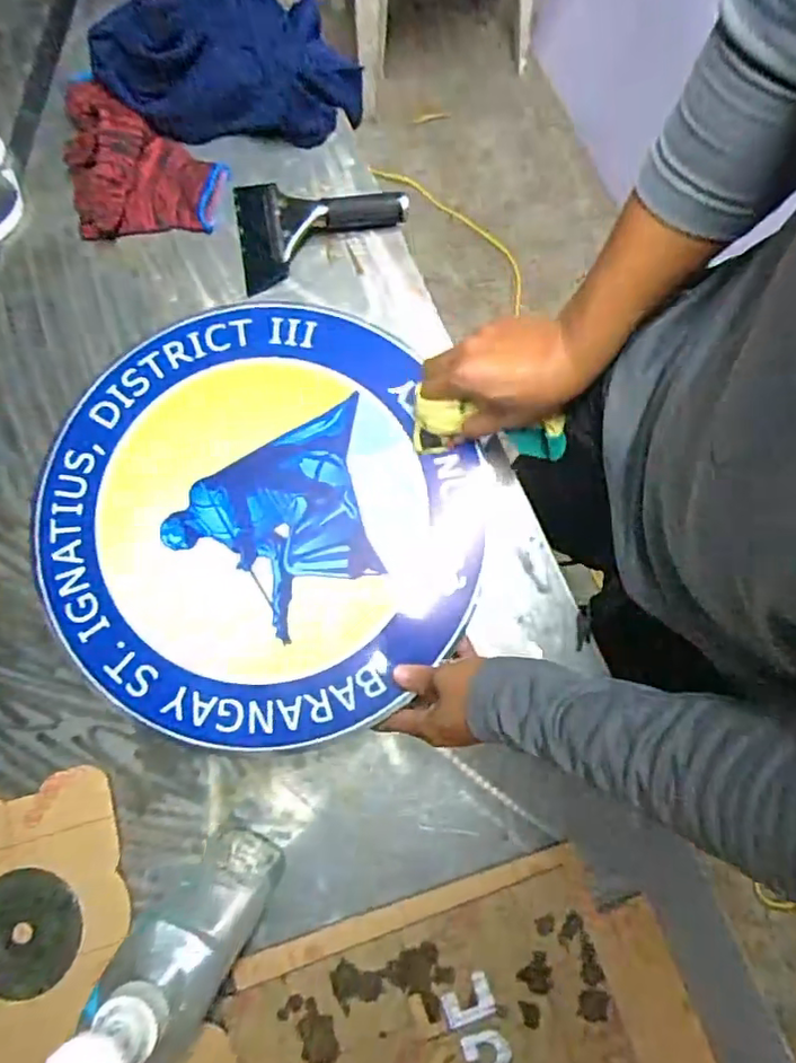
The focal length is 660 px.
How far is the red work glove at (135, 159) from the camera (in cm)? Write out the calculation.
Edges: (66, 168), (224, 168)
Actual span ≈ 16.5 cm
Span in the image = 224 - 66 = 158 px
Distance from the camera = focal length · actual span / span in the image = 660 · 16.5 / 158 = 68.9 cm
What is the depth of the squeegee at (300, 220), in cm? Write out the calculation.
Edges: (238, 239), (407, 215)
Actual span ≈ 17.6 cm
Span in the image = √((407 - 238)² + (239 - 215)²) = 171 px
Distance from the camera = focal length · actual span / span in the image = 660 · 17.6 / 171 = 67.9 cm
